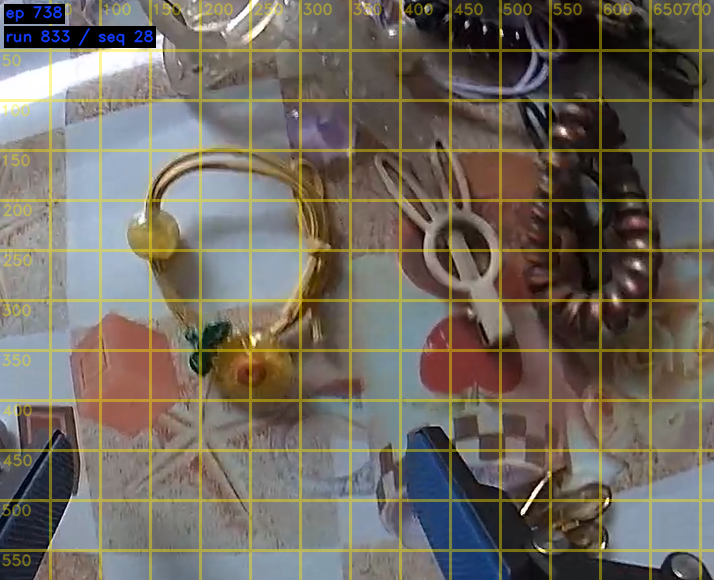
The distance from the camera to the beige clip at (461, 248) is 13 centimetres.
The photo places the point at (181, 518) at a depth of 12 centimetres.
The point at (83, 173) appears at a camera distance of 13 centimetres.
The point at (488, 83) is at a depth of 14 centimetres.
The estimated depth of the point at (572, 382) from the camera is 13 centimetres.
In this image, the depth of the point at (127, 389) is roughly 13 centimetres.
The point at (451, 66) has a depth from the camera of 14 centimetres.
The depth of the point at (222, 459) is 12 centimetres.
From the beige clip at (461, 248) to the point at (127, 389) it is 9 centimetres.
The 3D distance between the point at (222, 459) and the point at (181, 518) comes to 2 centimetres.
